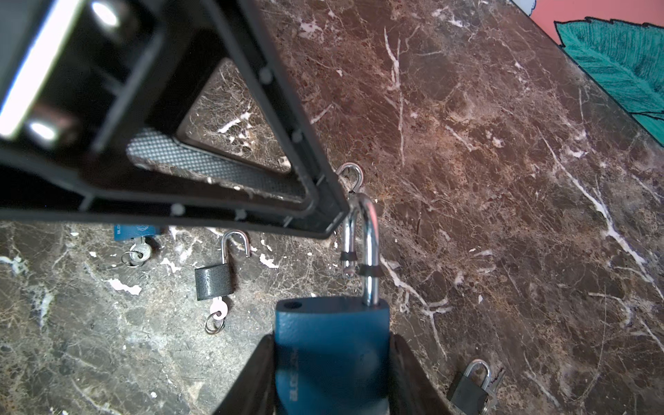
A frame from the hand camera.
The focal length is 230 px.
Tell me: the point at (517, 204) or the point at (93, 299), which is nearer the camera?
the point at (93, 299)
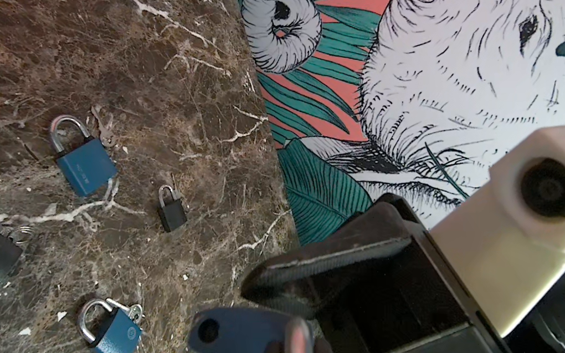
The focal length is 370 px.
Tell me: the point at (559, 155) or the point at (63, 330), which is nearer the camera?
the point at (559, 155)
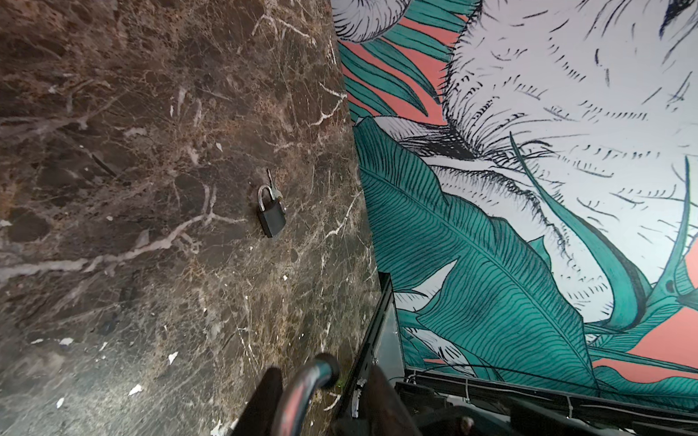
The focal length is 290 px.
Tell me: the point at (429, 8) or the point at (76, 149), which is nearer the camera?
the point at (76, 149)
